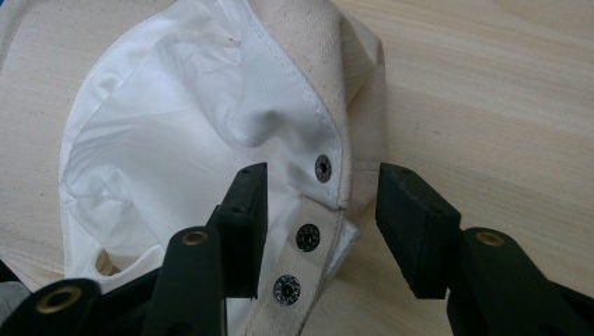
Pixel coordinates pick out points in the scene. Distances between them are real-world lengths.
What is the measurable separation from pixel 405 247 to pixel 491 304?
30 mm

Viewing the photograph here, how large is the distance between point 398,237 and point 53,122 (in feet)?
0.871

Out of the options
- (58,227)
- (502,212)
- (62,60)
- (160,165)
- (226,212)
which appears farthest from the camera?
(62,60)

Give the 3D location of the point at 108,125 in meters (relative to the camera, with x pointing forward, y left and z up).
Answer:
(0.188, 0.117, 0.026)

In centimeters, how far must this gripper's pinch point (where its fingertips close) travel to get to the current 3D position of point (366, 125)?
6.1

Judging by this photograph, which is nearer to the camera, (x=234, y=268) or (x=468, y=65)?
(x=234, y=268)

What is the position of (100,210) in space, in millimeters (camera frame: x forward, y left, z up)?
(181, 117, -26)

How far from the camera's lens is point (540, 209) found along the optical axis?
0.447ft

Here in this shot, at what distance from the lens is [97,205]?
18.1 centimetres

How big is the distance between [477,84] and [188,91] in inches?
6.19

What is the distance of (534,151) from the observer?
0.141 meters

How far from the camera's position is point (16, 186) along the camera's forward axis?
0.748ft

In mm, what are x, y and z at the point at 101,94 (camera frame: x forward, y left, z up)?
(196, 127, 48)

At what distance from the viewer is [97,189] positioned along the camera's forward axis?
0.181 metres

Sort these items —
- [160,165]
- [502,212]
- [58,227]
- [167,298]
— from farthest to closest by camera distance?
1. [58,227]
2. [160,165]
3. [502,212]
4. [167,298]

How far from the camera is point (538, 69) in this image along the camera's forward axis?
146mm

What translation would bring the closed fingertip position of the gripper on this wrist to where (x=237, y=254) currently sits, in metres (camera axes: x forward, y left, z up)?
(-0.040, 0.023, -0.014)

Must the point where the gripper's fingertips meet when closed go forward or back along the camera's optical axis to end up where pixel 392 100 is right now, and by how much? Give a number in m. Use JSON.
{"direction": "forward", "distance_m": 0.051}

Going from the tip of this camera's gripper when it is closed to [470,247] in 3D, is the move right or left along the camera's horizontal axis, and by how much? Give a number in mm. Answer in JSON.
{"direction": "right", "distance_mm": 28}

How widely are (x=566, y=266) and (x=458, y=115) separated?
3.16 inches

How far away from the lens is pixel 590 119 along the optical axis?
0.448 feet

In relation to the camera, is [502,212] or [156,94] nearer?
[502,212]

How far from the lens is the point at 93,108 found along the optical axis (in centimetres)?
19.6

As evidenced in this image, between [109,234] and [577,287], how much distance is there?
234 mm

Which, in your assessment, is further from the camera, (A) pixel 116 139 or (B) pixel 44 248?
(B) pixel 44 248

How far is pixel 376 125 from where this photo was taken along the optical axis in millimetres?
160

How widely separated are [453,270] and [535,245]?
0.097 m
